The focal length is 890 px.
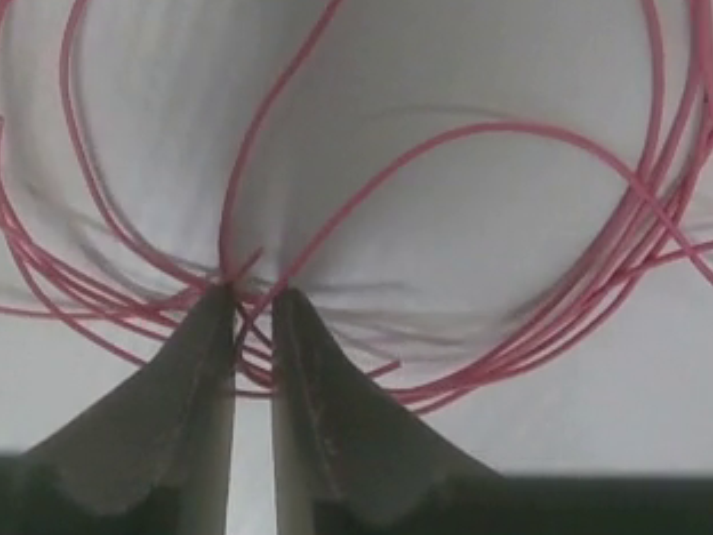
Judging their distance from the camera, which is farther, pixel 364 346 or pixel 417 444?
pixel 364 346

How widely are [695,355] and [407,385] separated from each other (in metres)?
0.052

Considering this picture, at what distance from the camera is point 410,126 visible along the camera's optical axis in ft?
0.462

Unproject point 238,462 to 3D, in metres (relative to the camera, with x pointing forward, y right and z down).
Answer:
(0.189, -0.025, 0.041)

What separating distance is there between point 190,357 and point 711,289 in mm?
97

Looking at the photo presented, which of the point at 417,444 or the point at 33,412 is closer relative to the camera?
the point at 417,444

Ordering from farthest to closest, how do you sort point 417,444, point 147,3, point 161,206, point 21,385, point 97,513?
point 21,385 → point 161,206 → point 147,3 → point 417,444 → point 97,513

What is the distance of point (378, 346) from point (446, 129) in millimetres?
47

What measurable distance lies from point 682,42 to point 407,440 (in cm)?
8.0

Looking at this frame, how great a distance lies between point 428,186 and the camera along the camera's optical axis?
148 mm

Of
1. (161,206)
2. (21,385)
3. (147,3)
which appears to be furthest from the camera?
(21,385)

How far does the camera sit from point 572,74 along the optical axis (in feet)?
0.446

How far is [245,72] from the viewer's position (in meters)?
0.135

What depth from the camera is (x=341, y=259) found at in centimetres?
15.6

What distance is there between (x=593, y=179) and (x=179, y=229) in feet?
0.227

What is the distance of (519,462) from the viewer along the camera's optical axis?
188mm

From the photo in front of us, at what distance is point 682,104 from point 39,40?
9.9cm

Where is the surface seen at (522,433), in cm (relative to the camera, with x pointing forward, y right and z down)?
(18.2, 3.3, 3.2)

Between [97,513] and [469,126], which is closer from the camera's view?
[97,513]

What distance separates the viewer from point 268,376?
0.172 m

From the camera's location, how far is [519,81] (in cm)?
13.6

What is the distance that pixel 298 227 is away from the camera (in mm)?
152

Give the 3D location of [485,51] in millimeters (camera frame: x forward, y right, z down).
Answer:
(134, 19, -33)
